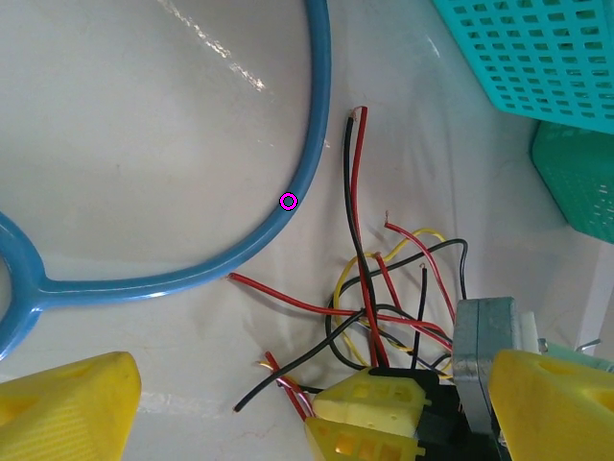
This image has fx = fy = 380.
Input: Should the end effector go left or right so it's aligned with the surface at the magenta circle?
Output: left
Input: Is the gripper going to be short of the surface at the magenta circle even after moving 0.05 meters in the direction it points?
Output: yes
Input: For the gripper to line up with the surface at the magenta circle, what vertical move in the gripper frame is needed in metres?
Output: 0.004 meters up
